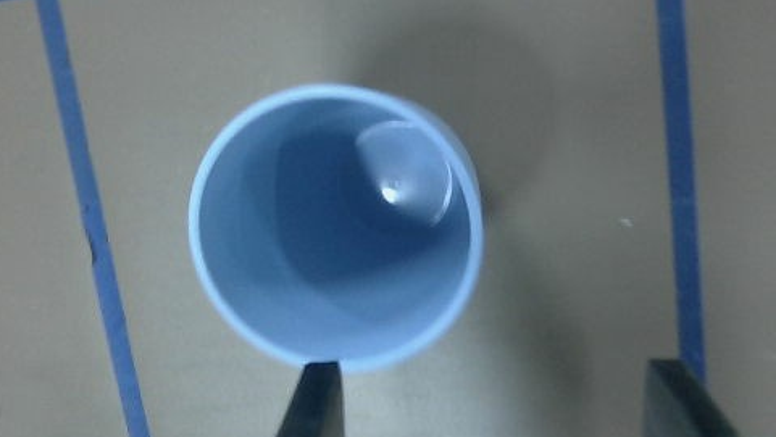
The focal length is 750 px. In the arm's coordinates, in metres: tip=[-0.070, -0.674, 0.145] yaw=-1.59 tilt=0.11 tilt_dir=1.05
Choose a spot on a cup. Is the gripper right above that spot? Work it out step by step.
Cup: at (336, 231)
Where the gripper would land: (511, 254)
Gap right in the image ≈ -0.065 m
Gap up in the image ≈ 0.013 m
Image right, in the arm's axes = (cos(yaw), sin(yaw)) = (cos(-1.59), sin(-1.59)) = (-0.019, -1.000)
Image up, in the arm's axes = (-sin(yaw), cos(yaw)) = (1.000, -0.019)
Move = gap right * image right + gap up * image up = -0.065 * (-0.019, -1.000) + 0.013 * (1.000, -0.019) = (0.014, 0.065) m
Target = tip + move = (-0.070, -0.674) + (0.014, 0.065) = (-0.056, -0.609) m
Distance to move = sqrt(0.014^2 + 0.065^2) = 0.066 m
Lined up (within 0.02 m)? 0.066 >= 0.02, so no
